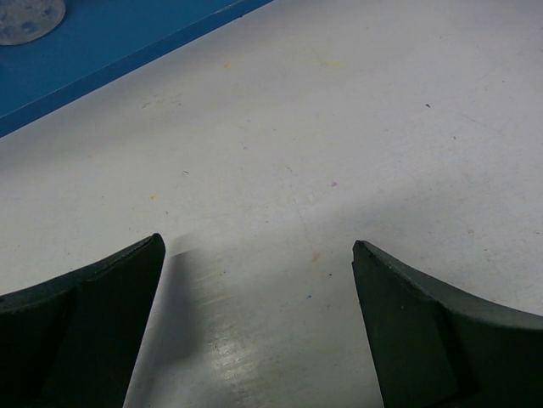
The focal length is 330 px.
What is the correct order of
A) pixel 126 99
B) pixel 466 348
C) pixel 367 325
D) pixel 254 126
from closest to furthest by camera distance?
1. pixel 466 348
2. pixel 367 325
3. pixel 254 126
4. pixel 126 99

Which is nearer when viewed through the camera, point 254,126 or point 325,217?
point 325,217

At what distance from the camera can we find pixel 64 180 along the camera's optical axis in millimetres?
192

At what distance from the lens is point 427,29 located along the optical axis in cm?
22.8

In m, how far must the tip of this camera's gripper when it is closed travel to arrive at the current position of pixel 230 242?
0.02

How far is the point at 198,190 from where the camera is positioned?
0.592 feet

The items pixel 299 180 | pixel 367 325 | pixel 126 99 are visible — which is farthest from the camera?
pixel 126 99

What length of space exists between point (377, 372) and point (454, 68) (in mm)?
189

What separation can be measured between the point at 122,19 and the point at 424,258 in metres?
0.27

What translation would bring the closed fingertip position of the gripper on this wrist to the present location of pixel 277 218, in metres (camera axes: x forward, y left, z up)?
(0.019, -0.009, 0.011)

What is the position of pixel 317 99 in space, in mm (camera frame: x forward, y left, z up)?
(205, -29, 65)

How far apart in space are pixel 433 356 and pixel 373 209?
0.10m

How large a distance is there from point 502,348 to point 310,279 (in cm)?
10.1

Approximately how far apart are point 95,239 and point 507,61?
266 mm

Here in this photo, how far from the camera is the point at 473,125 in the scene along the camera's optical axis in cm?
18.5

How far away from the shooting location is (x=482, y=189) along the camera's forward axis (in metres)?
0.17

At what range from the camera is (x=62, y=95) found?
21.9 cm

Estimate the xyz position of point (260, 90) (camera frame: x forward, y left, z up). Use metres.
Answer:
(0.213, 0.007, 0.074)

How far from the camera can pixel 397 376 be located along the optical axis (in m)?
0.10

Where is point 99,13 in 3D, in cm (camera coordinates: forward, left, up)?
(25.6, 13.3, 15.1)

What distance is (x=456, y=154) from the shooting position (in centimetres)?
17.7

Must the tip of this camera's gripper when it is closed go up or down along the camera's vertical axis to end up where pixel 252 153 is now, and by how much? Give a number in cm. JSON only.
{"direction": "up", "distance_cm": 4.8}

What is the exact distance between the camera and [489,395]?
6.1 centimetres

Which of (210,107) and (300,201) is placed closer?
(300,201)

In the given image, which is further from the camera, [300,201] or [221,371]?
[300,201]

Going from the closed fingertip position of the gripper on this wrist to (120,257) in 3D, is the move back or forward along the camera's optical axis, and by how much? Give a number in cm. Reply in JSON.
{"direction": "back", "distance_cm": 3.5}

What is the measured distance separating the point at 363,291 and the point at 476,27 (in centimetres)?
20.9
